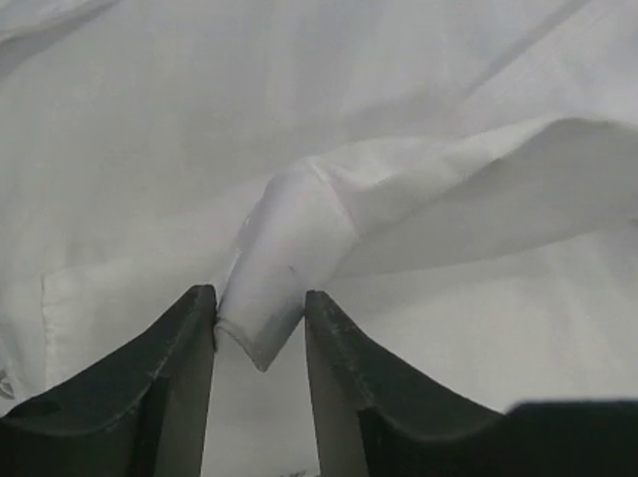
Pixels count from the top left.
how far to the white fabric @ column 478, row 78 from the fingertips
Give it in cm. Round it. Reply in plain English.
About 15 cm.
